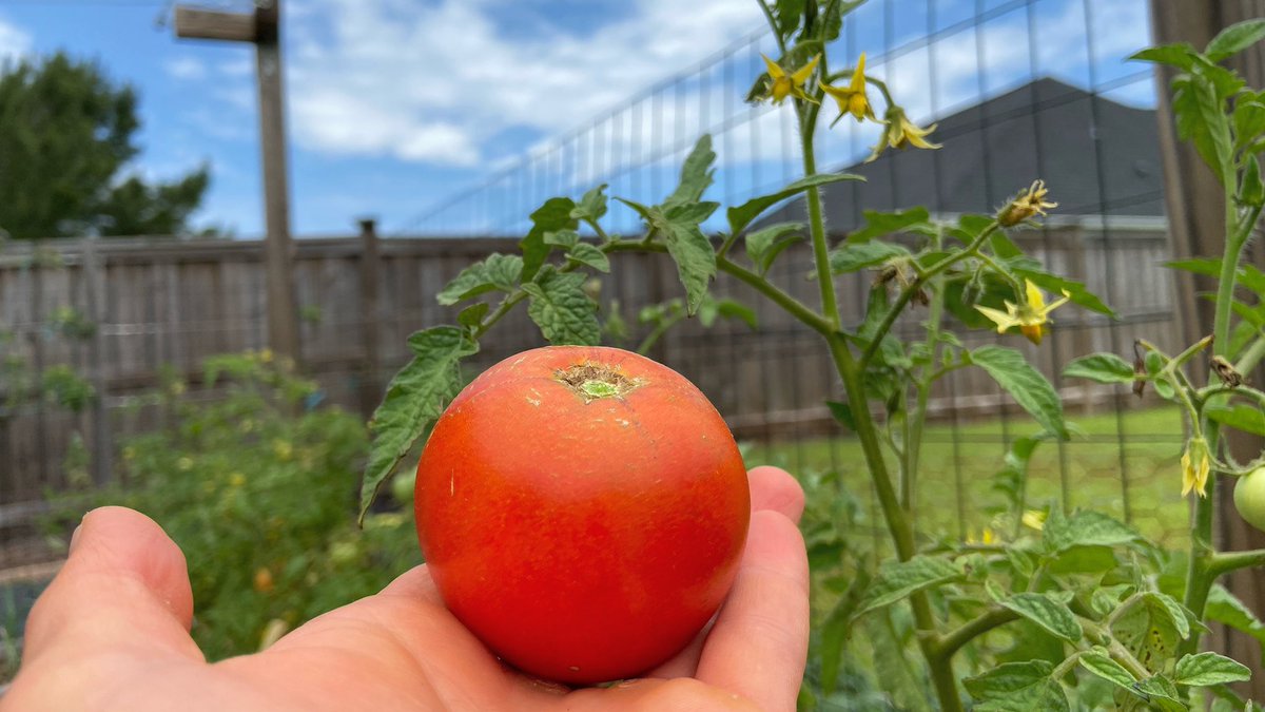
Q: Would you say the ripe red tomato near (581, 511) is wider than 5 inches?
[a] No [b] Yes
A: [a] No
Q: What's the camera's distance to the ripe red tomato near (581, 511)?
[a] 8.5 inches [b] 4.5 inches
A: [a] 8.5 inches
